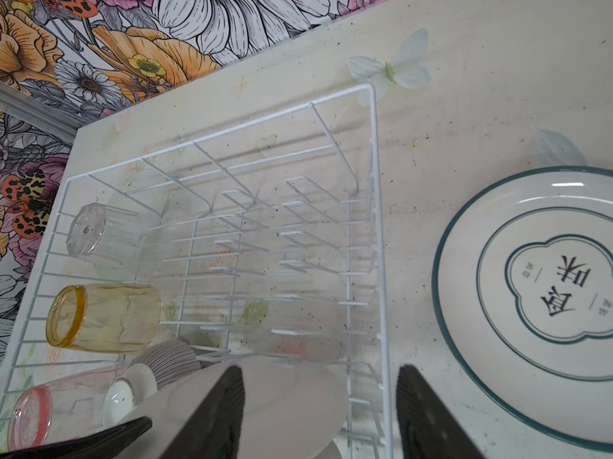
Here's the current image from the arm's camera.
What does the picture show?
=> A white wire dish rack holding glasses and other dishware stands on a pale floral surface, with a plate to its right and dark gripper fingers at the bottom.
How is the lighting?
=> The scene is evenly lit and clear enough to make out the objects.
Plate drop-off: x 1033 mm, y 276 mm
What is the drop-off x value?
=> 1033 mm
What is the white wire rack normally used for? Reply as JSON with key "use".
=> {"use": "holding and drying dishes"}
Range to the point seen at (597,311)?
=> Approx. 213mm.
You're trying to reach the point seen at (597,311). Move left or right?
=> Right.
